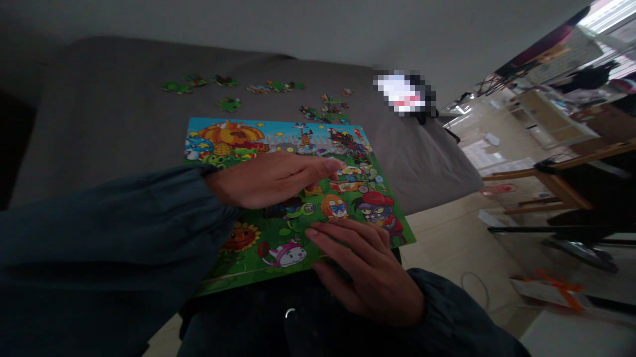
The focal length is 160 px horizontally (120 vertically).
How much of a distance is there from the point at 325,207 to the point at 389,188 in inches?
4.87

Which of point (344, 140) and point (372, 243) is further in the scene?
point (344, 140)

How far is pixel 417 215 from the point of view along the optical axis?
1.155m

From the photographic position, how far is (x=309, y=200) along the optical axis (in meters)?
0.228

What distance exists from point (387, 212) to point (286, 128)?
0.254 meters

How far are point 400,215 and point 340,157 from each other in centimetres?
16.1

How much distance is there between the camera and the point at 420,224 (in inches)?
44.74

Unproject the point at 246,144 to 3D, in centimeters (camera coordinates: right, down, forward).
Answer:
(-11.8, -7.2, 24.6)

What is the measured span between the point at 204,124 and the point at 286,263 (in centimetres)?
28.2

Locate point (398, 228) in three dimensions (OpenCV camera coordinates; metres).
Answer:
(0.115, 0.098, 0.240)

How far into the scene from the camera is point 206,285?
0.512 ft

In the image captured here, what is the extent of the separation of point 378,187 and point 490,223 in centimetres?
178.4

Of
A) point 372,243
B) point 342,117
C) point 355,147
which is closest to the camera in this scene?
point 372,243

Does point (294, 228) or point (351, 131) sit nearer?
point (294, 228)

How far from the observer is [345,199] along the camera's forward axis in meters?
0.242

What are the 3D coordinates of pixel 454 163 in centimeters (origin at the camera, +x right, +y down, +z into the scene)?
(30.4, -5.0, 36.9)

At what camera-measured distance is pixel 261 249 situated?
183 millimetres

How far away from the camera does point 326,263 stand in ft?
0.526

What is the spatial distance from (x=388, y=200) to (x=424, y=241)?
110.3 centimetres

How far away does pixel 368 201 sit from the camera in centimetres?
25.0

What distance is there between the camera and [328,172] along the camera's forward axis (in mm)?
150

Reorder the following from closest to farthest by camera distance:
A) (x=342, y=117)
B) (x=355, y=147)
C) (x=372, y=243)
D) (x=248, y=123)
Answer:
(x=372, y=243), (x=248, y=123), (x=355, y=147), (x=342, y=117)
